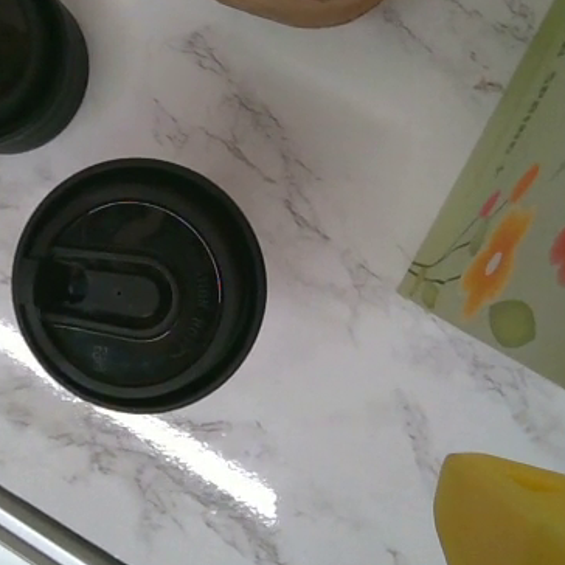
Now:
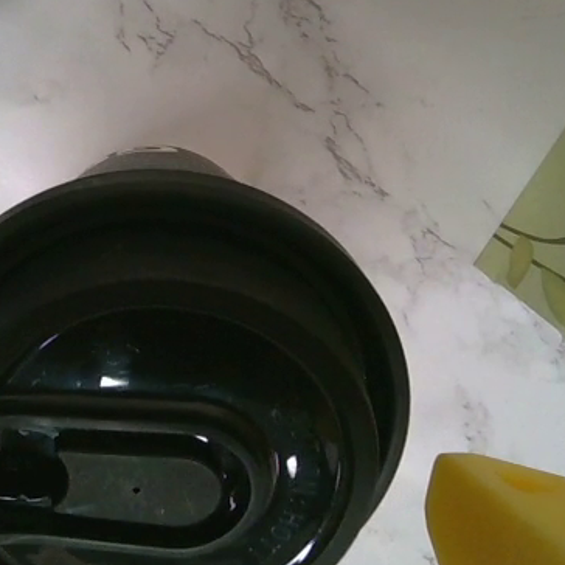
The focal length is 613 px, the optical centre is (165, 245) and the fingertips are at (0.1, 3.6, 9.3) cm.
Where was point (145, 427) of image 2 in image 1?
[126, 259]
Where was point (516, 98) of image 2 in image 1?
[411, 176]
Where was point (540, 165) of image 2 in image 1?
[434, 221]
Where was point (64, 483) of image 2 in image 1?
[86, 288]
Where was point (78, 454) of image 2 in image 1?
[94, 271]
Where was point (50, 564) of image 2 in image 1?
[79, 343]
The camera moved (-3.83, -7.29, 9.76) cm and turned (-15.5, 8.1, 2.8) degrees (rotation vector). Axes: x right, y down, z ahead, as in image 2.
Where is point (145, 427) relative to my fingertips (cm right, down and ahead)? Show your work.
Match in image 1: (126, 259)
Lens distortion: small
Corrected for the turn = (126, 259) rotated by (15.5, -8.1, -2.8) degrees = (31, 93)
Parallax in y = 93 - 427 = -334 px
Pixels from centre = 93 - 245 = -152 px
Depth = (focal length × move down - pixels from centre × move ahead) / parallax = (613 × (-7.29) - (-152) × 9.76) / (-334) = (-4468.77 - (-1483.52)) / (-334) = -2985.25 / (-334) = 8.9 cm
Right of the camera = (x - centre x) × depth / focal length = (145 - 165) × 8.9 / 613 = -0.3 cm
Down from the camera = (y - centre y) × depth / focal length = (427 - 245) × 8.9 / 613 = 2.6 cm
Offset = (right, down, depth) - fingertips = (-0.3, 2.6, 8.9) - (0.1, 3.6, 9.3) = (-0.4, -1.0, -0.4) cm
Between the fingers? maybe
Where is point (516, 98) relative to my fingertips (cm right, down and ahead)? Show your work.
Match in image 1: (411, 176)
Lens distortion: small
Corrected for the turn = (411, 176) rotated by (15.5, -8.1, -2.8) degrees = (321, -5)
Parallax in x = 321 - 516 = -195 px
Pixels from centre = 321 - 165 = 156 px
Depth = (focal length × move right - pixels from centre × move ahead) / parallax = (613 × (-3.83) - 156 × 9.76) / (-195) = (-2347.79 - 1522.56) / (-195) = -3870.35 / (-195) = 19.8 cm
Right of the camera = (x - centre x) × depth / focal length = (516 - 165) × 19.8 / 613 = 11.3 cm
Down from the camera = (y - centre y) × depth / focal length = (98 - 245) × 19.8 / 613 = -4.7 cm
Offset = (right, down, depth) - fingertips = (11.3, -4.7, 19.8) - (0.1, 3.6, 9.3) = (11.2, -8.3, 10.5) cm
Between the fingers? no
